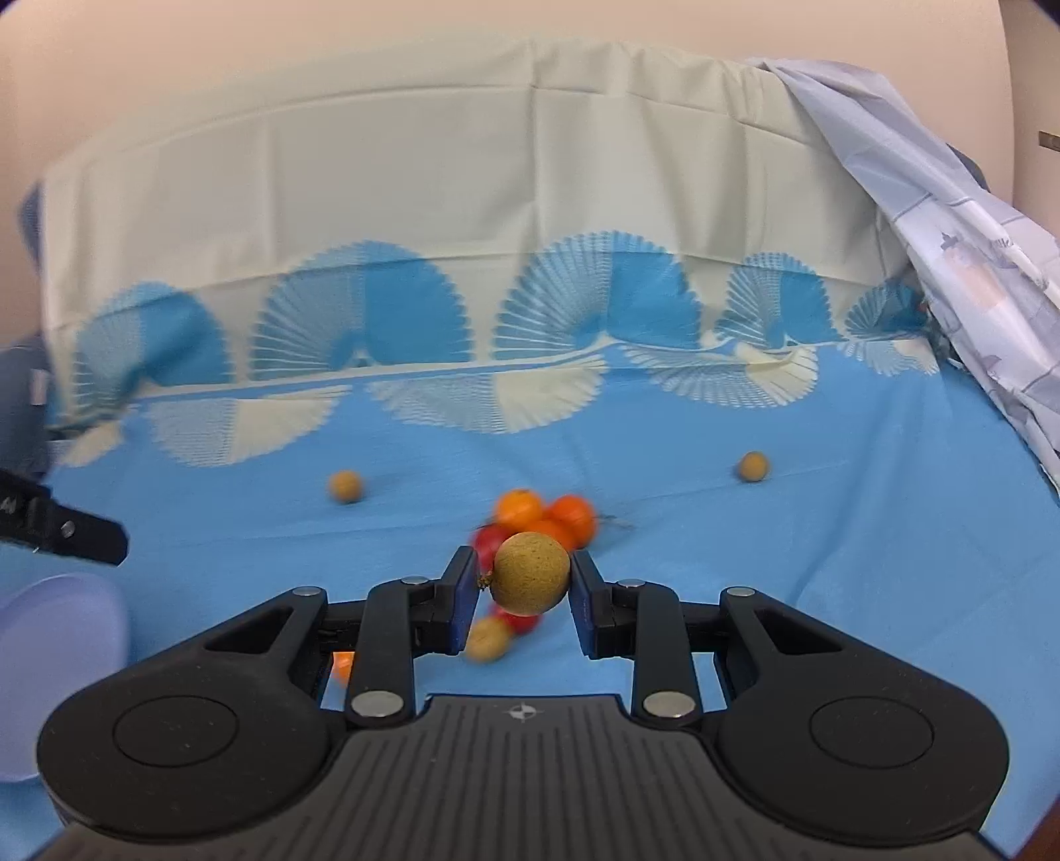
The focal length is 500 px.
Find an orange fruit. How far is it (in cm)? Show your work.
Pixel: (572, 509)
Edges: (557, 499), (593, 536)
Size in the image = √((593 − 557)² + (536 − 499)²) = 52 px
Actual size ≈ 3.6 cm
Depth = focal length × actual size / size in the image = 500 × 3.6 / 52 = 34.6 cm
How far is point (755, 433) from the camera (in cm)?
44.7
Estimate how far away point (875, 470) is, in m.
0.368
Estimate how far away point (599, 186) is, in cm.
53.1
